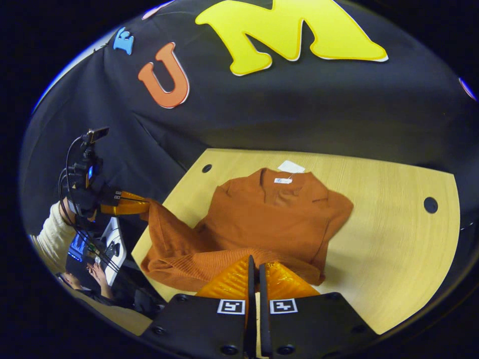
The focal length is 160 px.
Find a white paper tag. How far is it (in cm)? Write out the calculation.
Location: (290, 166)
Edges: (280, 164), (305, 169)
Span in pixels = √((305 - 280)² + (169 - 164)²) = 25 px
True span ≈ 8.6 cm
Distance from the camera = focal length × true span / span in pixels = 160 × 8.6 / 25 = 55.0 cm
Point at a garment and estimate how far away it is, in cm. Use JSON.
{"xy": [266, 215], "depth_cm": 42.1}
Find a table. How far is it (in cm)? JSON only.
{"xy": [386, 240], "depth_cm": 25.5}
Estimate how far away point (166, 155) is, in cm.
83.3
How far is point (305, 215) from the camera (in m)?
0.371
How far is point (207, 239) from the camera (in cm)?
43.6
